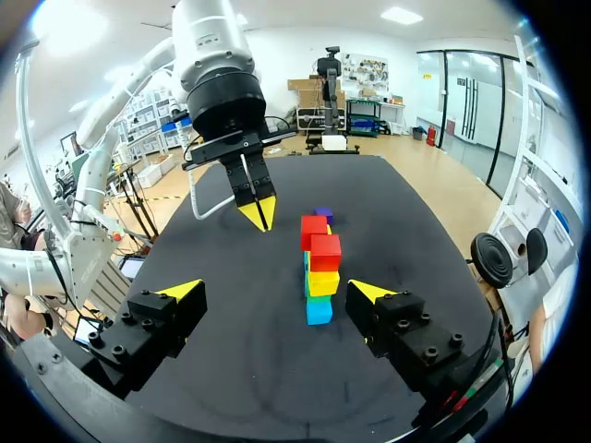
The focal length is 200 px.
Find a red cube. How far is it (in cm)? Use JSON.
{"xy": [325, 253], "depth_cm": 18.8}
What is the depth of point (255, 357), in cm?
19.9
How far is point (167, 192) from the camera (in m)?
2.292
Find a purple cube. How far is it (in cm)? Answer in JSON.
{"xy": [327, 209], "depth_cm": 39.0}
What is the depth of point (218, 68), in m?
0.163
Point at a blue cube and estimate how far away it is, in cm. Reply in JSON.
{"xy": [319, 311], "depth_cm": 22.0}
